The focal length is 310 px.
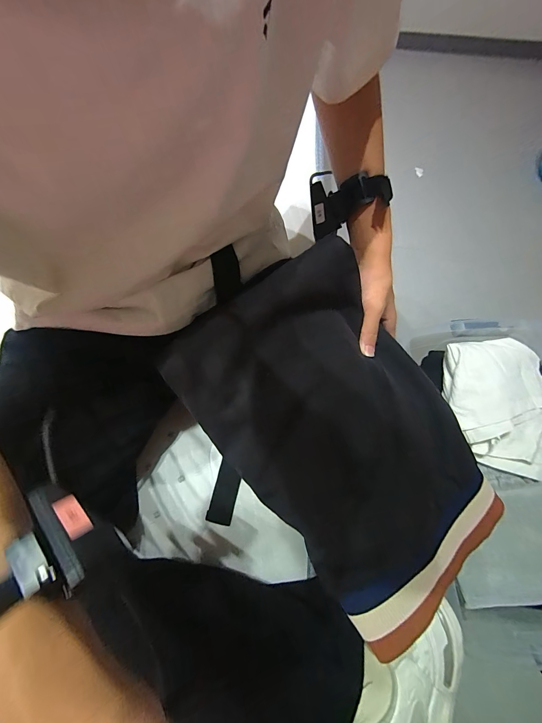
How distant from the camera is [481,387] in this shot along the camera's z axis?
596 millimetres

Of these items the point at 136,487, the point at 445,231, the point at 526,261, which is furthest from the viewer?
the point at 445,231

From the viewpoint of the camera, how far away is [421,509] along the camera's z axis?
30.8 cm

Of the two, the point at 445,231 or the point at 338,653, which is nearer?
the point at 338,653

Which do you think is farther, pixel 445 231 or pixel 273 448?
pixel 445 231

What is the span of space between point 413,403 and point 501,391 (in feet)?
1.243

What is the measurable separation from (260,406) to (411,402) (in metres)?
0.181

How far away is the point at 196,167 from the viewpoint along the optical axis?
225 millimetres

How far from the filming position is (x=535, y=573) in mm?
590

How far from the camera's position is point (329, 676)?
315 mm

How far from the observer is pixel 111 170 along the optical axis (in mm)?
205

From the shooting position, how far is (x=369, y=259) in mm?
379

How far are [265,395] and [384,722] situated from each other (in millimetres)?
352

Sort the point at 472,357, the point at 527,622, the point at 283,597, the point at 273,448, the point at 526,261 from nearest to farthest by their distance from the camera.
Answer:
the point at 273,448 → the point at 283,597 → the point at 472,357 → the point at 527,622 → the point at 526,261

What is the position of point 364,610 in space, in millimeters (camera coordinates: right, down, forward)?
(95, 254, 316)

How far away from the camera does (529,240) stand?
1.576 m

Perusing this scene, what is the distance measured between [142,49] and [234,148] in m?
0.078

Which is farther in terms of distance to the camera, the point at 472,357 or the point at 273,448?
the point at 472,357

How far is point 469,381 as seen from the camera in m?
0.597

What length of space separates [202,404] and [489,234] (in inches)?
81.05

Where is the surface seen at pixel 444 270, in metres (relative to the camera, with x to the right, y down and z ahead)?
(1.043, -0.550, 1.865)

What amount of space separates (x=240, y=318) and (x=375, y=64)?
0.262 m

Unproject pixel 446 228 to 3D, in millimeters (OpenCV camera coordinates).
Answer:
(1044, -796, 1850)
